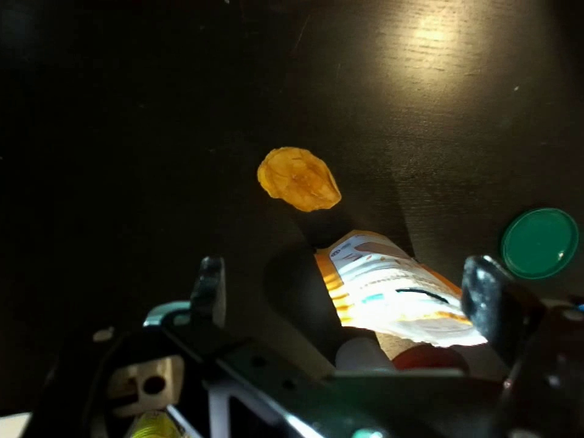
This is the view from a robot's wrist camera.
In the actual world, the point at (352, 48) is how far from the point at (391, 224)?
~7.6 in
what depth is the point at (352, 48) at
~17.7 in
which of the point at (200, 288) and the point at (391, 224) does the camera see from farther away
the point at (391, 224)
Out of the point at (472, 350) and the point at (200, 292), which one is the farther away?
the point at (472, 350)
I want to know how far the point at (200, 292) is from the point at (439, 24).
~16.6 in
From where this photo was taken, how far away is the point at (439, 24)?
~17.9 in
